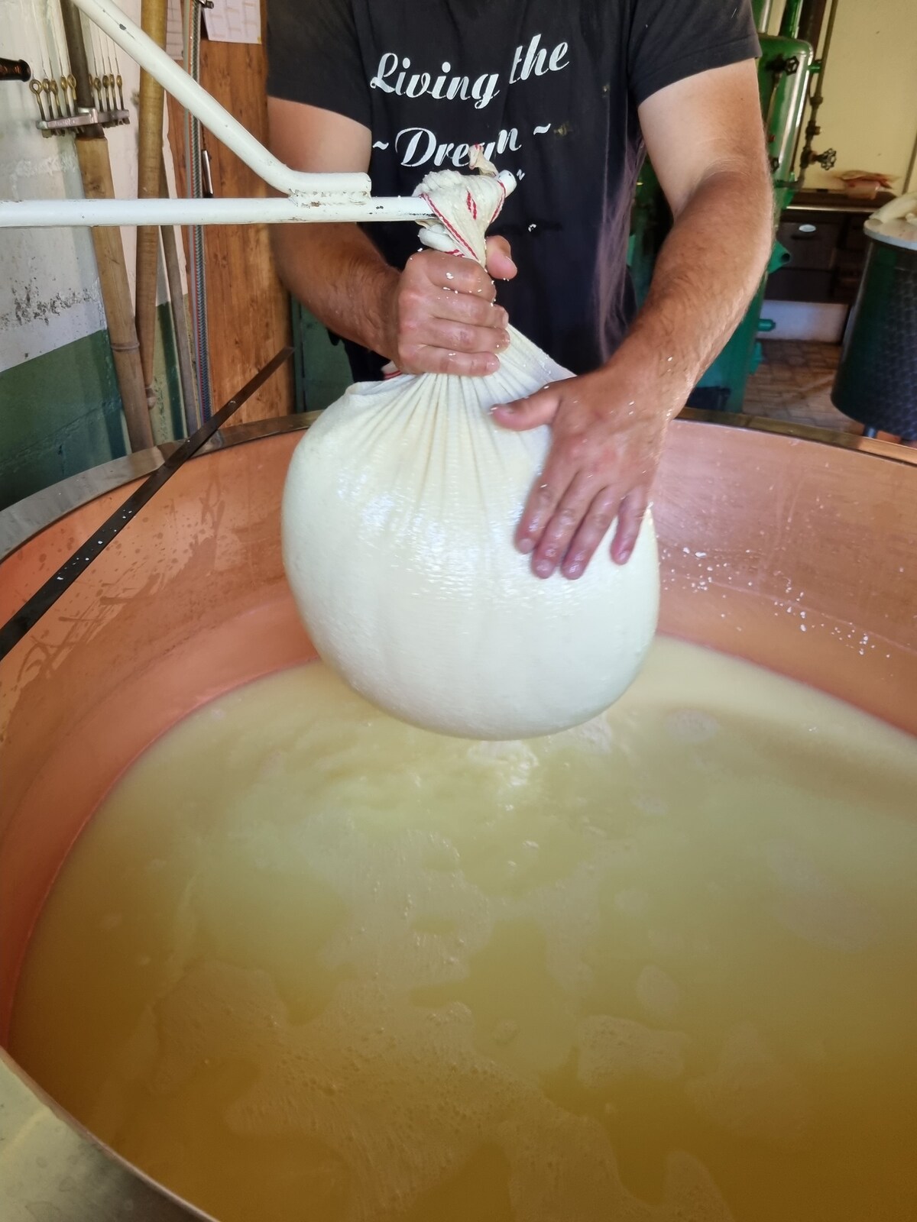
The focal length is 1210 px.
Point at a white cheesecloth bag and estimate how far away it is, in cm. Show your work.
Location: (449, 543)
Opposite edges: (419, 186), (503, 738)
Apparent size = sqrt((503 - 419)^2 + (738 - 186)^2) = 558 px
Physical size: about 50.0 cm
Distance = focal length * physical size / apparent size = 1210 * 50.0 / 558 = 108.4 cm
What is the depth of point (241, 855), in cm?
128.1
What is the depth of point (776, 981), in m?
1.169
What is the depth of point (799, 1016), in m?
1.138
